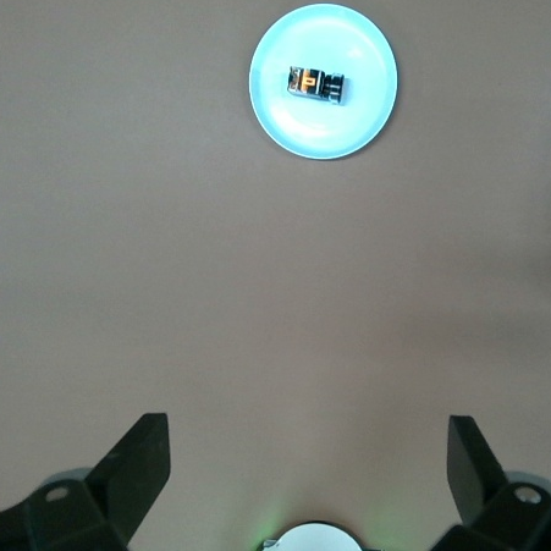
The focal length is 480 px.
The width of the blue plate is 18.3 cm.
